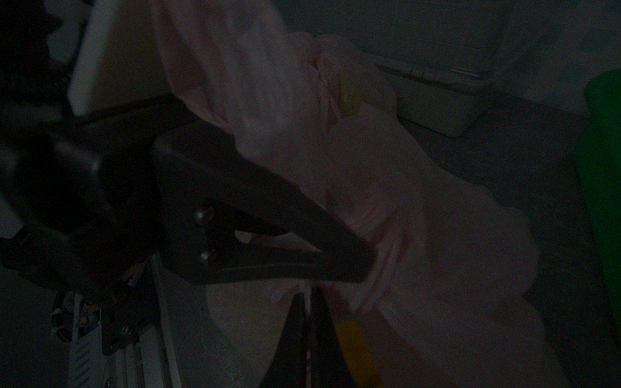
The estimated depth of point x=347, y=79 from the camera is 270 mm.
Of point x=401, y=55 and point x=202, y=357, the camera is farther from point x=401, y=55.
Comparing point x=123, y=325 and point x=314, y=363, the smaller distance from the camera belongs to point x=314, y=363.
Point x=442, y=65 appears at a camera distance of 332 mm.
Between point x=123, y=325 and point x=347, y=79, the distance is 427 mm.
